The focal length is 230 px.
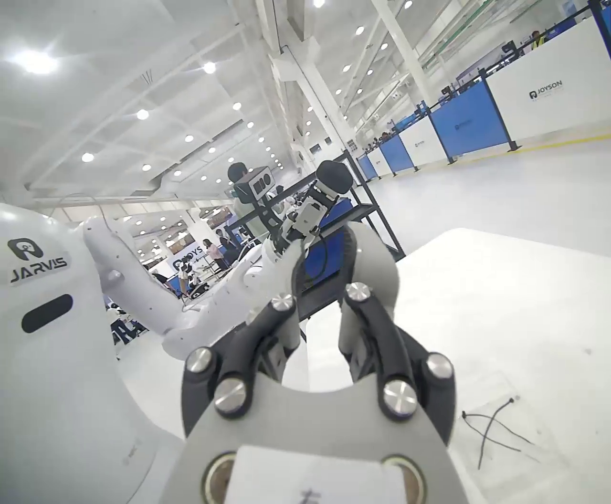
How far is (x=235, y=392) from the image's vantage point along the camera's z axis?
57 millimetres

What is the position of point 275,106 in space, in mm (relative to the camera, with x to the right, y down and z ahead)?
(-833, -3386, 5610)

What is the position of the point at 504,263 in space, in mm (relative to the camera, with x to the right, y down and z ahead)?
(425, 49, 480)

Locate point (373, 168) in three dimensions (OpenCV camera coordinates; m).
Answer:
(1.710, -1.905, 5.964)

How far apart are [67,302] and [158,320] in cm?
19.6

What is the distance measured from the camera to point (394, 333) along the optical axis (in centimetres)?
7.2

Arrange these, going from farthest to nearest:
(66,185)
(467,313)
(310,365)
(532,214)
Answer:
(66,185) > (532,214) > (310,365) > (467,313)

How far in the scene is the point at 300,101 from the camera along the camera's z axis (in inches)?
215.29

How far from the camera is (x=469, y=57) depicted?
13.705ft

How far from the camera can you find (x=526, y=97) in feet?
8.06

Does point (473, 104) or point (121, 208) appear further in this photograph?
point (121, 208)

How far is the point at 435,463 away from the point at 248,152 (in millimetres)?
6599

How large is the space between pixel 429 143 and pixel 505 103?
1.43 m

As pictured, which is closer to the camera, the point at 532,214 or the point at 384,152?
the point at 532,214

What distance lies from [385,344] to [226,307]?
0.41 m

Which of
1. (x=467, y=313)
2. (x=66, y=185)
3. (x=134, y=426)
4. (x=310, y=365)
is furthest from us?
(x=66, y=185)

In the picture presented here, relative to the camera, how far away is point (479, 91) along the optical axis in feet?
9.51

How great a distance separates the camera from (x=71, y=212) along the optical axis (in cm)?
406.4

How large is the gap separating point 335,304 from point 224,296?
39.6 centimetres

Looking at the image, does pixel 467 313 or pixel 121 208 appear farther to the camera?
pixel 121 208

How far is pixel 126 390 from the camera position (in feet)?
1.17

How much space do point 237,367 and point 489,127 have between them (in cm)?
426.4

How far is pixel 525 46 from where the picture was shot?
2.23 metres
